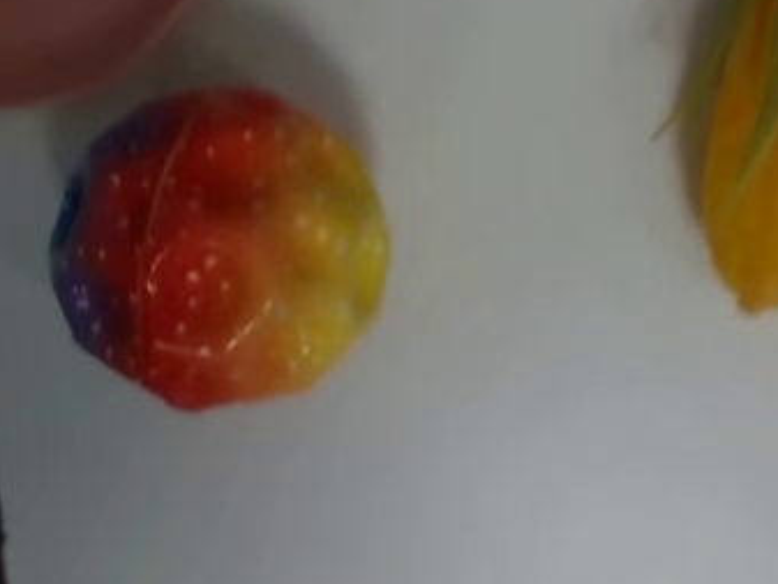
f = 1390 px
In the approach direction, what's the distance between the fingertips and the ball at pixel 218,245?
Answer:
13.0 centimetres.
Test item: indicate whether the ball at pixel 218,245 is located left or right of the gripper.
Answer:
Left.
